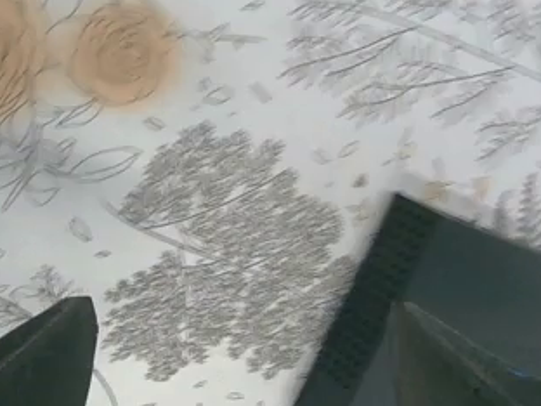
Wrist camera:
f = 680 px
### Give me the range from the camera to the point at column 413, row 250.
About 10.0 inches.

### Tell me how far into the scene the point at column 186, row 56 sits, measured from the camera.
About 7.7 inches.

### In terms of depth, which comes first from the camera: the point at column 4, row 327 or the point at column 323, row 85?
The point at column 4, row 327.

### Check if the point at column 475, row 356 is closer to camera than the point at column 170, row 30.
Yep.

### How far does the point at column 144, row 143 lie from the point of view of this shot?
About 7.8 inches.

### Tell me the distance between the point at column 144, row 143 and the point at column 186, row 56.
About 1.1 inches.

